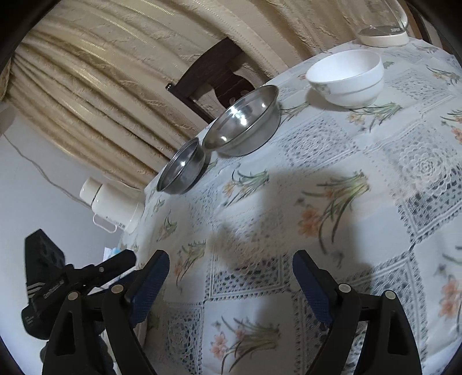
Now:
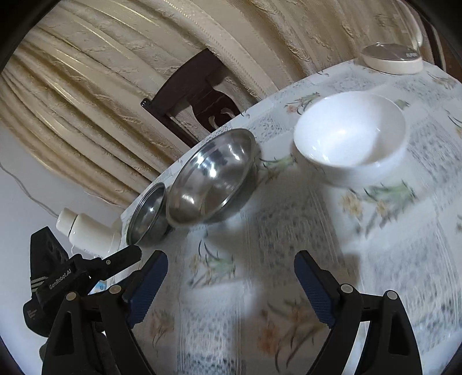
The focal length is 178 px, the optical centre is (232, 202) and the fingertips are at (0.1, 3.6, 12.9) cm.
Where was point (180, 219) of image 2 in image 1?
[216, 146]
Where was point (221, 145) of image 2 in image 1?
[250, 100]
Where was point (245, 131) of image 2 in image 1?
[269, 86]
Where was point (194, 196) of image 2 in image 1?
[227, 137]
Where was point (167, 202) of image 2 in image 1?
[203, 143]
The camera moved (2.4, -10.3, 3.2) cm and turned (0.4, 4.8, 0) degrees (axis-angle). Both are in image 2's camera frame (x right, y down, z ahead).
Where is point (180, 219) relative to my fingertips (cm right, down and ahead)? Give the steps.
In image 1: (216, 146)
Lens distortion: small
Corrected for the turn = (216, 146) rotated by (-0.4, -4.8, 0) degrees = (201, 147)
Parallax in y = 147 - 219 = -72 px
Pixels from centre = 147 - 202 = -55 px
Depth = (focal length * move down - pixels from centre * move ahead) / parallax = (178 * (-10.3) - (-55) * 3.2) / (-72) = (-1833.4 - (-176)) / (-72) = -1657.4 / (-72) = 23.0 cm
Right of the camera: about -7.0 cm
Down from the camera: about 2.1 cm
Offset = (right, down, depth) - fingertips = (-7.0, 2.1, 23.0) - (0.1, 3.6, 12.9) = (-7.1, -1.5, 10.1) cm
If I closed now, would that point be between the fingertips? no
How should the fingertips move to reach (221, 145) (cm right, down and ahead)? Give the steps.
In image 1: (250, 100)
Lens distortion: too large to triangulate
Depth: about 25.8 cm
Right of the camera: about -1.6 cm
Down from the camera: about -8.6 cm
Offset = (right, down, depth) - fingertips = (-1.6, -8.6, 25.8) - (0.1, 3.6, 12.9) = (-1.7, -12.2, 12.9) cm
If I closed now, would that point be between the fingertips? no
